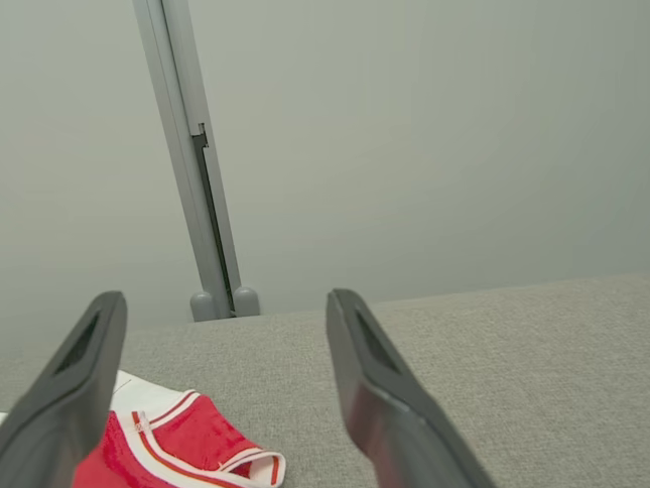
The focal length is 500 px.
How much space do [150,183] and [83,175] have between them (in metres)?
0.10

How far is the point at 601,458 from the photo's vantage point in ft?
0.92

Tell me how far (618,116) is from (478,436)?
1.863ft

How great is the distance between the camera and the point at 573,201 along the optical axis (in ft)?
2.46

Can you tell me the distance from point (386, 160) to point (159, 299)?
0.40 meters

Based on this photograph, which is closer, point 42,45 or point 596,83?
point 42,45

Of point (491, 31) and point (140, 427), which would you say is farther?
point (491, 31)

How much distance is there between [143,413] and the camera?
0.29 metres

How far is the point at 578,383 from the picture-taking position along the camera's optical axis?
33.7 centimetres

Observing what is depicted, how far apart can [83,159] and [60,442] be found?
67.9 centimetres

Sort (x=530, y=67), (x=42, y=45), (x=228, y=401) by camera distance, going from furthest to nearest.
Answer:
1. (x=530, y=67)
2. (x=42, y=45)
3. (x=228, y=401)

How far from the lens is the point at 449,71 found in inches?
26.20

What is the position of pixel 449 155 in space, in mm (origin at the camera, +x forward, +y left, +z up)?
(710, -162, 119)

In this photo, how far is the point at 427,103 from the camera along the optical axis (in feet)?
2.23

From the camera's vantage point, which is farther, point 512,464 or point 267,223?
point 267,223

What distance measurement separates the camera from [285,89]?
2.143 feet

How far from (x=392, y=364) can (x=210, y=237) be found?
0.67 metres

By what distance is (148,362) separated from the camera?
1.273 feet

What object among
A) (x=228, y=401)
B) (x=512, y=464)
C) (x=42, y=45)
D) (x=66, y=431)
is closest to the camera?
(x=66, y=431)

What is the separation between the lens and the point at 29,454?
6.3 cm

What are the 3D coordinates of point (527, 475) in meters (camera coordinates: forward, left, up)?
(0.271, -0.096, -0.113)

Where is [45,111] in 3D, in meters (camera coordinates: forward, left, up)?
(0.623, 0.387, 0.186)

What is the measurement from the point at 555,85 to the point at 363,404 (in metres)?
0.70
